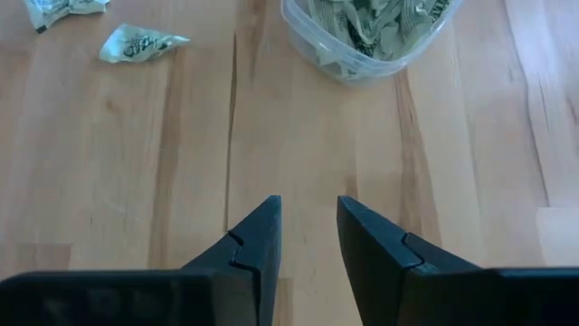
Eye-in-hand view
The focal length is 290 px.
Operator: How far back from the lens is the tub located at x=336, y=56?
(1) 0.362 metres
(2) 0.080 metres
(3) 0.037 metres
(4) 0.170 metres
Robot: 4
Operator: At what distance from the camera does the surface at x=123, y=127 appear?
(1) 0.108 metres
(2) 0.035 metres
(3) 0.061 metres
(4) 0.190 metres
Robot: 4
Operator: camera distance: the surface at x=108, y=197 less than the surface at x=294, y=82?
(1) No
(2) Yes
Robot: 2
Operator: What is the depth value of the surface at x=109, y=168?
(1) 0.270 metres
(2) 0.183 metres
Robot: 2
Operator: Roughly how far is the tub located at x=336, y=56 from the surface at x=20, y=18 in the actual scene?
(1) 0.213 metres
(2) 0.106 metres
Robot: 1
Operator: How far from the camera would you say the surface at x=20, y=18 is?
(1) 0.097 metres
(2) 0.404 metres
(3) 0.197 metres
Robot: 3
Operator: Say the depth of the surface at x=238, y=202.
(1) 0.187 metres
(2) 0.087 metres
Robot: 1
